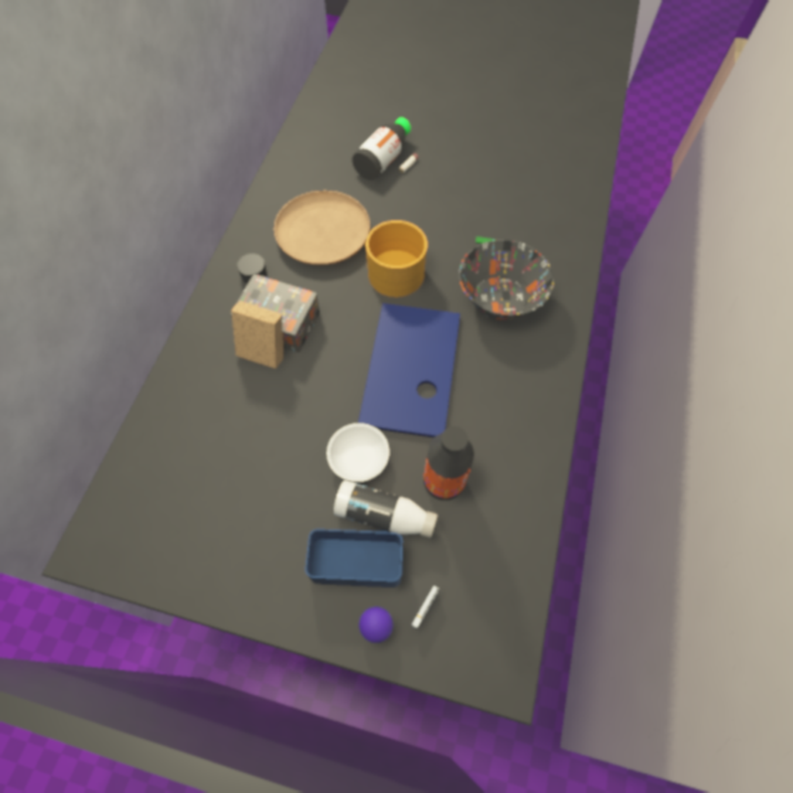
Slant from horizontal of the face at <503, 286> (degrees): 1°
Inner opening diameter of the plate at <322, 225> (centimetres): 15 centimeters
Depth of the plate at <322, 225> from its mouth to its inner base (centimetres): 2 centimeters
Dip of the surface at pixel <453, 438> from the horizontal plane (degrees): 0°
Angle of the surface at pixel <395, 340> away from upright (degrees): 90°
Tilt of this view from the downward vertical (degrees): 27°
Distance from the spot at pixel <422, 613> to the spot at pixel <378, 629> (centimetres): 6 centimeters
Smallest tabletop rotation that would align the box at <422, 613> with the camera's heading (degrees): 31°
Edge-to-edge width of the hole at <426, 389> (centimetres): 3 centimeters
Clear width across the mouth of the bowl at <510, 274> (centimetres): 14 centimeters
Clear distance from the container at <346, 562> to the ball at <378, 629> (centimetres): 3 centimeters
